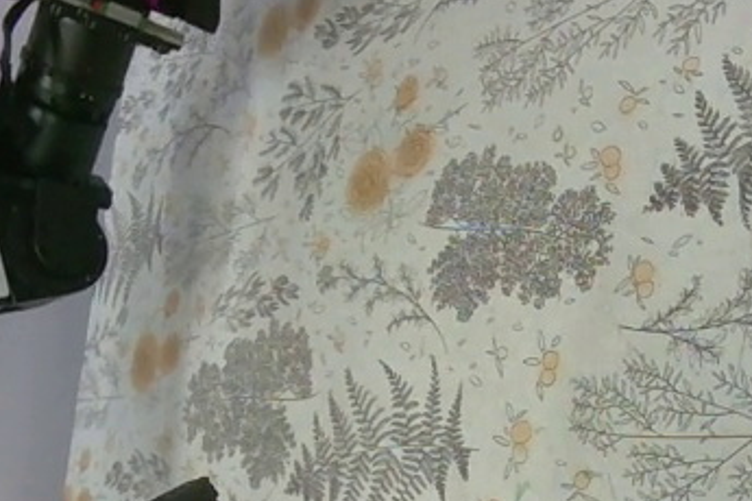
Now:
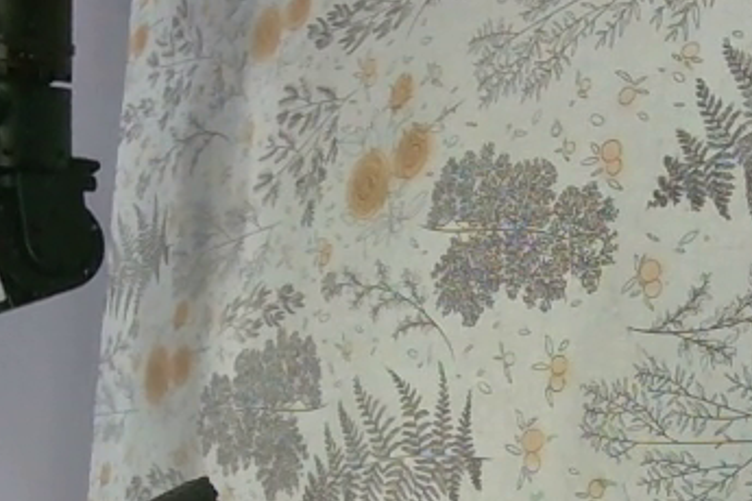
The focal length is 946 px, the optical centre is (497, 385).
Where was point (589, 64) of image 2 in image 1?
[592, 73]
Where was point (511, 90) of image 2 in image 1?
[514, 95]
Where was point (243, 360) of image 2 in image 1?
[233, 349]
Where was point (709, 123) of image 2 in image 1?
[706, 133]
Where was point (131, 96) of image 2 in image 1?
[132, 88]
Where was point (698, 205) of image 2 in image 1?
[692, 211]
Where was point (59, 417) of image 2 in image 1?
[41, 401]
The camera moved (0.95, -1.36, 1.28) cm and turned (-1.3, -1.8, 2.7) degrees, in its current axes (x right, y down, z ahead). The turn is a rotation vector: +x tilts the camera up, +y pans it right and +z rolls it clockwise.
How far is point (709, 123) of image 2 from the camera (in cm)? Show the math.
In image 1: (706, 133)
Lens distortion: small
With the camera's turn undone = (706, 133) rotated by (1.3, 1.8, -2.7) degrees = (726, 98)
Disparity in y = 98 - 123 = -25 px
Pixels from centre = 98 - 385 = -287 px
Depth = (focal length · move down - pixels from centre · move ahead) / disparity = (946 · (-1.36) - (-287) · 1.28) / (-25) = (-1286.56 - (-367.36)) / (-25) = -919.2 / (-25) = 36.8 cm
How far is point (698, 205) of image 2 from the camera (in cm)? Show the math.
In image 1: (692, 211)
Lens distortion: small
With the camera's turn undone = (692, 211) rotated by (1.3, 1.8, -2.7) degrees = (715, 178)
Disparity in y = 178 - 205 = -27 px
Pixels from centre = 178 - 385 = -207 px
Depth = (focal length · move down - pixels from centre · move ahead) / disparity = (946 · (-1.36) - (-207) · 1.28) / (-27) = (-1286.56 - (-264.96)) / (-27) = -1021.6 / (-27) = 37.8 cm
